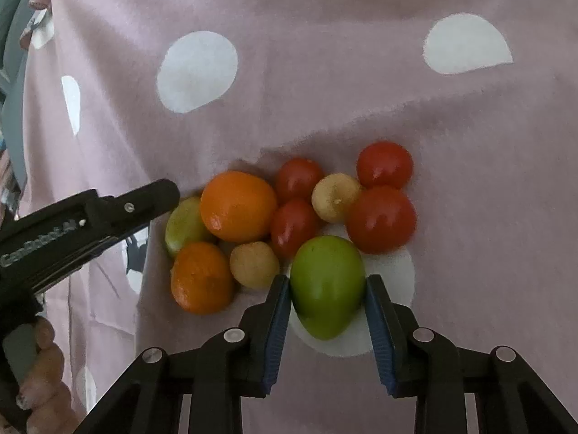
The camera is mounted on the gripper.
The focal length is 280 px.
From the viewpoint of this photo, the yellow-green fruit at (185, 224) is 6 inches away.
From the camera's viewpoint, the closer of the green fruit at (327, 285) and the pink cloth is the green fruit.
